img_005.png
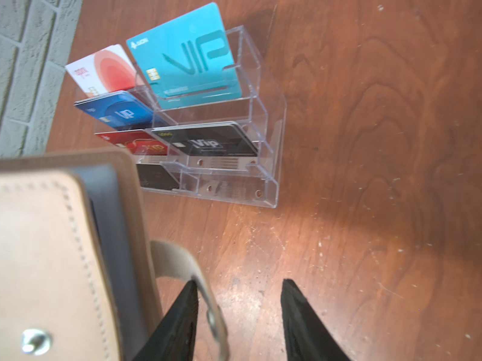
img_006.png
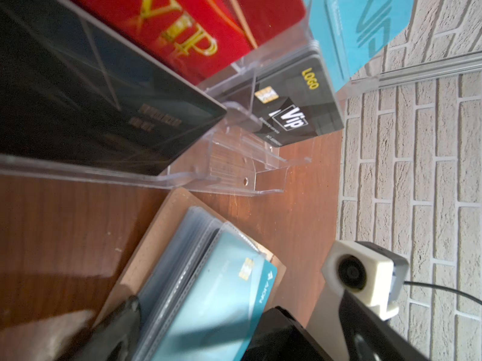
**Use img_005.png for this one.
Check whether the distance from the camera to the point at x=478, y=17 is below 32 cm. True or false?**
true

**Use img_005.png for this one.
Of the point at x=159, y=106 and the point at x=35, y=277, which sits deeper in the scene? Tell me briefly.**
The point at x=159, y=106 is more distant.

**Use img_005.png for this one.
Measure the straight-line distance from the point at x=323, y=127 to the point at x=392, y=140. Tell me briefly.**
Straight line: 5.4 cm.

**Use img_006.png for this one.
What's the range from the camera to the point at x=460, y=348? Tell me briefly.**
Somewhere near 50.4 cm.

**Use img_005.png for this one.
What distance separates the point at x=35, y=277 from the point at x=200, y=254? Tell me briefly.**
They're about 18.0 cm apart.

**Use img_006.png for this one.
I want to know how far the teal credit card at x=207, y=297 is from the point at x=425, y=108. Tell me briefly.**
Roughly 81.0 cm in a straight line.

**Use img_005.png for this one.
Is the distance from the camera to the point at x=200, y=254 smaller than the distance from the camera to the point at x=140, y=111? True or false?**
false

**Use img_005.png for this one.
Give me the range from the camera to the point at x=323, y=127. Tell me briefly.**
Its depth is about 18.8 cm.

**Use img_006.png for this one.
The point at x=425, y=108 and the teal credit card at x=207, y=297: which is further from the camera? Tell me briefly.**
It would be the point at x=425, y=108.

